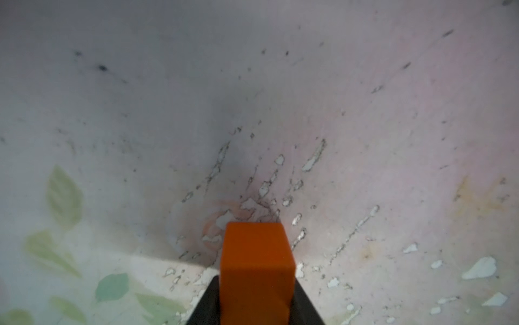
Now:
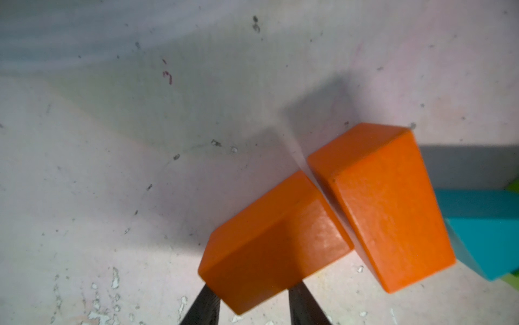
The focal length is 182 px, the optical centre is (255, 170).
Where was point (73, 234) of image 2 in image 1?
[306, 70]
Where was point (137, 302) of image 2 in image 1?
[320, 199]
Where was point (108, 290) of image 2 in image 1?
[295, 172]
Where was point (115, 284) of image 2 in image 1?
[310, 166]
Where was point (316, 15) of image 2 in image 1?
out of view
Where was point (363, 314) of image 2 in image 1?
out of view
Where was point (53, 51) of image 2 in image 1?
out of view
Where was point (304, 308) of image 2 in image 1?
on the gripper
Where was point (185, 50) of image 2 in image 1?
out of view
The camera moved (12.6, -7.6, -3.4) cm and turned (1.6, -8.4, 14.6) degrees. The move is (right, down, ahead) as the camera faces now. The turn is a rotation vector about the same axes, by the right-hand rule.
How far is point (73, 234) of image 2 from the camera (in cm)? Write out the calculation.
In image 1: (306, 70)
Lens distortion: small, but non-square pixels can throw off triangulation
Depth: about 10.5 cm
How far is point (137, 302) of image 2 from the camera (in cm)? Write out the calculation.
In image 1: (320, 199)
Lens distortion: small, but non-square pixels can throw off triangulation
Depth: about 12.0 cm
